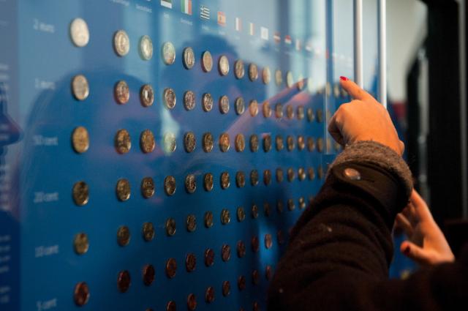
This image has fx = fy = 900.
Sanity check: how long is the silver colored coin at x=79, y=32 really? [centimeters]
2.5

